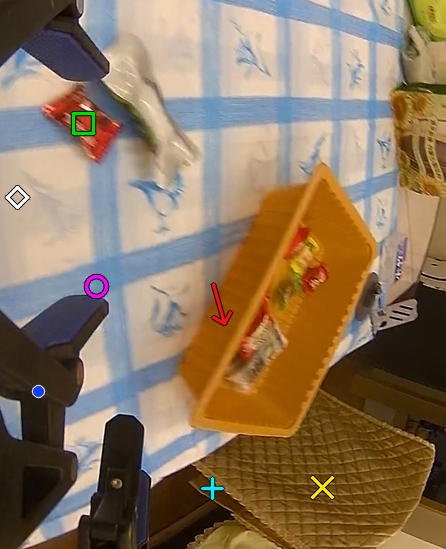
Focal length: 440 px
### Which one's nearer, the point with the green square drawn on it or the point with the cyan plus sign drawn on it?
the point with the green square drawn on it

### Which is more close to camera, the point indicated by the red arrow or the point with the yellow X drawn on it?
the point indicated by the red arrow

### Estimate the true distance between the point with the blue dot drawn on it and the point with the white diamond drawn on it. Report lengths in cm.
~22.6 cm

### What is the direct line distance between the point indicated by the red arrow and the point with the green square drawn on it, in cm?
~22.5 cm

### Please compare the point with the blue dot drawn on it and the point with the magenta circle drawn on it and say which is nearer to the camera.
the point with the blue dot drawn on it

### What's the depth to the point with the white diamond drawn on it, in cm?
~27.0 cm

